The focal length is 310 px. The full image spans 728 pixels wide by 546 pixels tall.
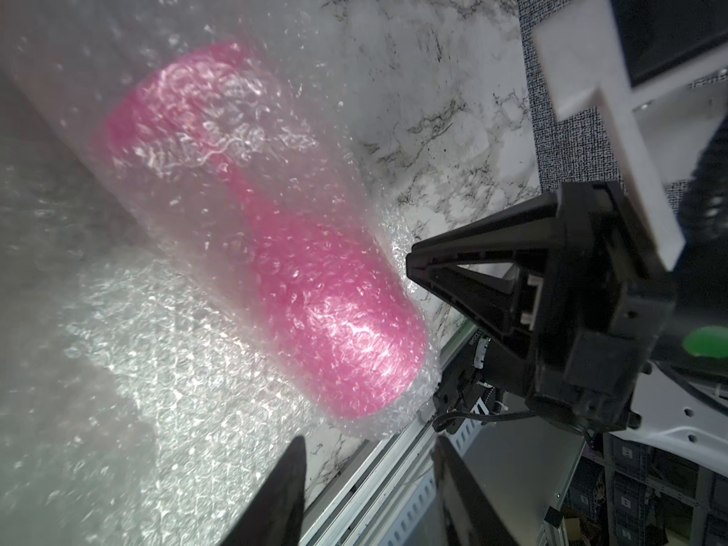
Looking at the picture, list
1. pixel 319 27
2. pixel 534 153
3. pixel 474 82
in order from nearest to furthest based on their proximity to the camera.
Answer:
pixel 319 27 < pixel 474 82 < pixel 534 153

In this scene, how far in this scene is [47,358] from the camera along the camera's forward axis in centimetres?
14.1

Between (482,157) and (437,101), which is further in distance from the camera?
(482,157)

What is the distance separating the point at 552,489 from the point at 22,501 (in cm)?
84.5

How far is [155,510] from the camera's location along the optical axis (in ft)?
0.572

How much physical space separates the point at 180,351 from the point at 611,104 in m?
0.222

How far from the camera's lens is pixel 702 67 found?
91 millimetres

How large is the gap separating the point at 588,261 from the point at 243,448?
0.728 feet

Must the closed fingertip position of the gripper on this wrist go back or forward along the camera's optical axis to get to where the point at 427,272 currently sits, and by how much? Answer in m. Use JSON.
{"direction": "forward", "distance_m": 0.073}

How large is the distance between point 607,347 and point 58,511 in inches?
9.97

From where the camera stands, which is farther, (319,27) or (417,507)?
(417,507)

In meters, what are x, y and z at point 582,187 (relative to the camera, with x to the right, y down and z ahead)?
(0.101, -0.037, 0.142)

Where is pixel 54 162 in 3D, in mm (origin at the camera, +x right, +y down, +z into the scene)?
(-138, -46, 137)

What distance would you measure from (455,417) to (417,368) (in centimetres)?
22.7

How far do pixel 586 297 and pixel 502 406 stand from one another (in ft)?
1.219

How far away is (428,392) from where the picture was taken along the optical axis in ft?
0.580

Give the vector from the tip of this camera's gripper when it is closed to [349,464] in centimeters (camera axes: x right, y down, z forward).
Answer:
(-1.3, 10.8, 17.5)

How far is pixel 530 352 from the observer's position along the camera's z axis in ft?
0.435

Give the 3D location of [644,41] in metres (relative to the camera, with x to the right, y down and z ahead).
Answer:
(0.086, -0.067, 0.095)

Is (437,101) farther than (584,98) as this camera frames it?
Yes

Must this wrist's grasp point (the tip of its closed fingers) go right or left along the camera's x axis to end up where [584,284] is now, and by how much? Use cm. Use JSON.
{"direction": "right", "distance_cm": 8.6}

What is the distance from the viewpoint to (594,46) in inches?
3.90

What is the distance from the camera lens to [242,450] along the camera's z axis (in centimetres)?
20.5

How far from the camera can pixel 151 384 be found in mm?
168

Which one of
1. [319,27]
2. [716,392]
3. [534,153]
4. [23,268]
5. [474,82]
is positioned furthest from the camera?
[534,153]

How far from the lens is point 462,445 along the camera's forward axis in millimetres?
386

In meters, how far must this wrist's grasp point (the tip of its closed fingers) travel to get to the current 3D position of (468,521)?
0.043
